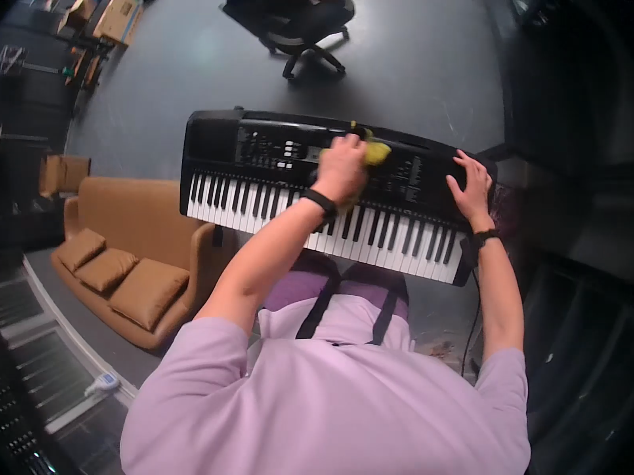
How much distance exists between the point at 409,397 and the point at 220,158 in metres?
0.713

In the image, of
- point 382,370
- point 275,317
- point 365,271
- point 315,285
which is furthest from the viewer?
point 365,271

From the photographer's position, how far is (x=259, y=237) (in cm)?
38.4

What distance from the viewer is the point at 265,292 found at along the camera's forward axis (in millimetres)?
390

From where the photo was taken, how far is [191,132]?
0.642 meters

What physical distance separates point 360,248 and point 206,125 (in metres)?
0.579

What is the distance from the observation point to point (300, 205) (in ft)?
1.364

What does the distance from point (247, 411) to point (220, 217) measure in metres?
0.612

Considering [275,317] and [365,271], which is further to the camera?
[365,271]

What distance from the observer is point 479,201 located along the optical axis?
46.3 centimetres

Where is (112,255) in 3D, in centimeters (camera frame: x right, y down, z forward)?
(-155.4, 14.8, 136.5)

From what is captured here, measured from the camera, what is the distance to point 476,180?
18.49 inches

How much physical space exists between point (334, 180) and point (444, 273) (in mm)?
404

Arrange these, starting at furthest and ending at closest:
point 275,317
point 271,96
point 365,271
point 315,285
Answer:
point 271,96 > point 365,271 > point 315,285 > point 275,317

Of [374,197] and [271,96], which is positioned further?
[271,96]

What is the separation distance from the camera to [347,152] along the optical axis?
1.544ft

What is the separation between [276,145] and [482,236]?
0.542m

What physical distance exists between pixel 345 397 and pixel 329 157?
1.415ft

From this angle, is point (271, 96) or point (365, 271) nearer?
point (365, 271)

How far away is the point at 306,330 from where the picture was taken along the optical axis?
0.455 meters

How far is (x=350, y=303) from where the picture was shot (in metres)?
0.553

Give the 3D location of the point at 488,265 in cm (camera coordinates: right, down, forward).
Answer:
(33.7, 5.6, 38.8)

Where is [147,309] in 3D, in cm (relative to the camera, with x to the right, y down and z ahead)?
(-85.7, 37.1, 97.9)
